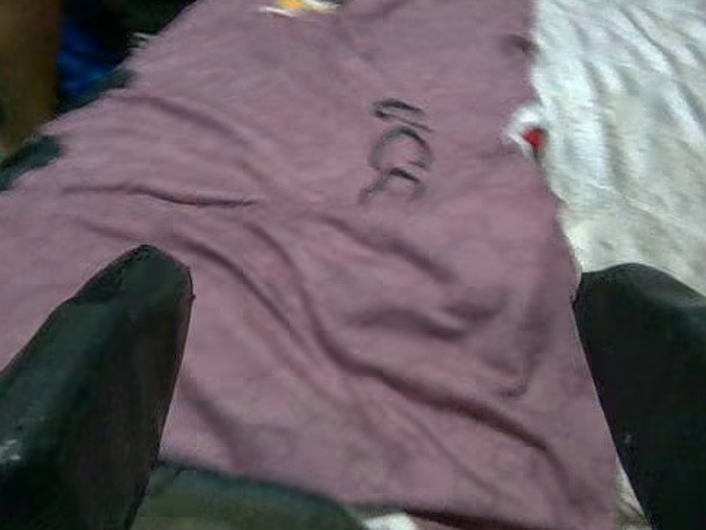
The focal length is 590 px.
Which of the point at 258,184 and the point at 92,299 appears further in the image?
the point at 258,184

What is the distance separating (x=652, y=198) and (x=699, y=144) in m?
0.088

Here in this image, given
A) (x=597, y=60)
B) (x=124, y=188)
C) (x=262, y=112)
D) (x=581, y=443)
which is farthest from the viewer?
(x=597, y=60)

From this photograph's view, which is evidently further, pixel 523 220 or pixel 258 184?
pixel 258 184

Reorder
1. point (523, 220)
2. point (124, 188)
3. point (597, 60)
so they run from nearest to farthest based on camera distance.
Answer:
point (523, 220), point (124, 188), point (597, 60)

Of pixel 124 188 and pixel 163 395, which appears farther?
pixel 124 188

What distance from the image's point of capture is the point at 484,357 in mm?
229

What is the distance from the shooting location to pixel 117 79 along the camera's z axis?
0.536 m

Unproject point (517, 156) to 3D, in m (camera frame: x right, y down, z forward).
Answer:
(0.081, -0.053, 0.291)

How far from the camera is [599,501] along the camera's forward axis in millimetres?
212

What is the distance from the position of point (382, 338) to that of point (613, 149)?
0.278 meters

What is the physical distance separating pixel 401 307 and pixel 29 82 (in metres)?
0.893

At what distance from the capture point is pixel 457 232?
25.2 centimetres

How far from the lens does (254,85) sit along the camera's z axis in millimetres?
488

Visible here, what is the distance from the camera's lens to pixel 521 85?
17.72 inches

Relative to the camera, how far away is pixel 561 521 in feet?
0.677

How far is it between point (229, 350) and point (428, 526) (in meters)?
0.101

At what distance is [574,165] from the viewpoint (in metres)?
0.409

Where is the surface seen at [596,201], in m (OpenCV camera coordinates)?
(0.154, -0.040, 0.374)

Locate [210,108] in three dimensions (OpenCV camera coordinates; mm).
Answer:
(-111, -121, 452)

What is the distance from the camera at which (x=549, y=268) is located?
23.8 centimetres

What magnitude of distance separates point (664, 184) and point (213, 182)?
290mm

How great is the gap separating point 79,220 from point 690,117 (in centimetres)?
44.4
